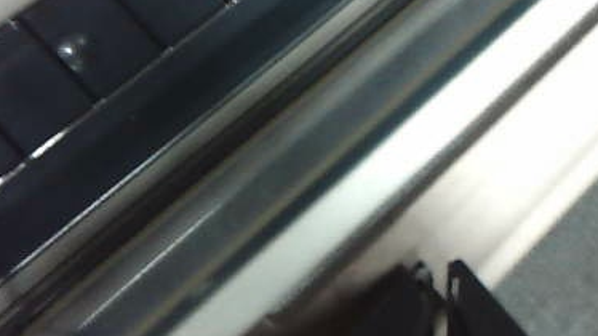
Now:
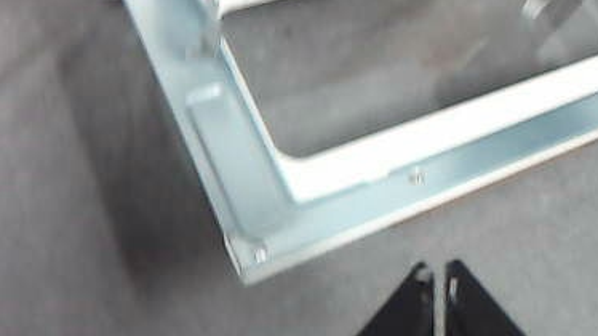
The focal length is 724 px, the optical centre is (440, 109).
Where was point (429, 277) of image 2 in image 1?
on the gripper
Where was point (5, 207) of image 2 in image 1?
out of view
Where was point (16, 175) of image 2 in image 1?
out of view
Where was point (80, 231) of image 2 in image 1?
out of view
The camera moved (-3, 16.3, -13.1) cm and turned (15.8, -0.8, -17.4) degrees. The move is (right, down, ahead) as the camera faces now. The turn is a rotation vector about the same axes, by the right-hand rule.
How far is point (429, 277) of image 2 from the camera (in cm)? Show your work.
Match in image 1: it moves with the camera, so can't triangulate
Depth: about 11.1 cm
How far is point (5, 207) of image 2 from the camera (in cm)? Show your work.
Match in image 1: out of view, so can't triangulate
Depth: about 31.3 cm
